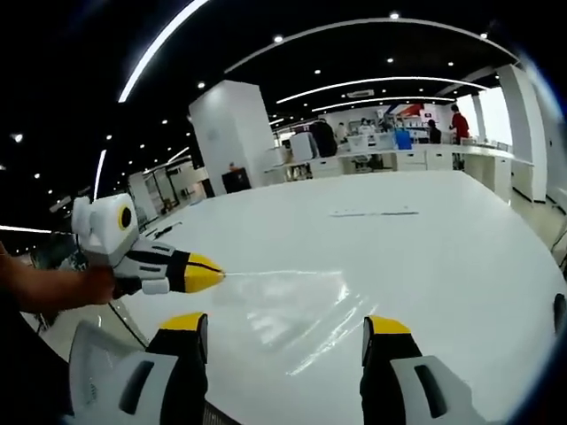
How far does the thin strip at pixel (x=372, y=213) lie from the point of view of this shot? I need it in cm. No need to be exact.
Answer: That's 53 cm.
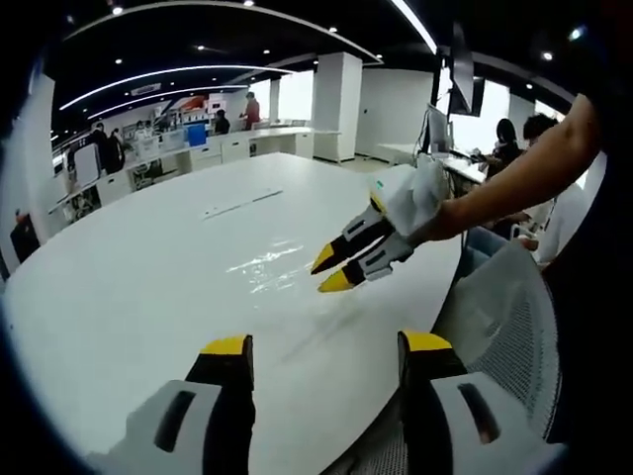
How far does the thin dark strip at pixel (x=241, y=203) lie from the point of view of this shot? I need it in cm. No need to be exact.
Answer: That's 61 cm.
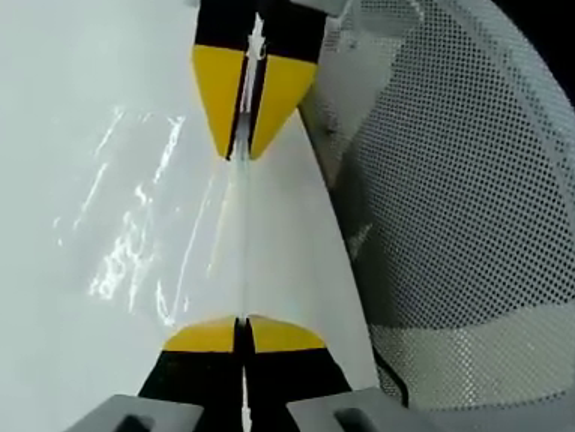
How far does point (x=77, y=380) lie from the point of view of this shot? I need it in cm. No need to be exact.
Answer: That's 18 cm.
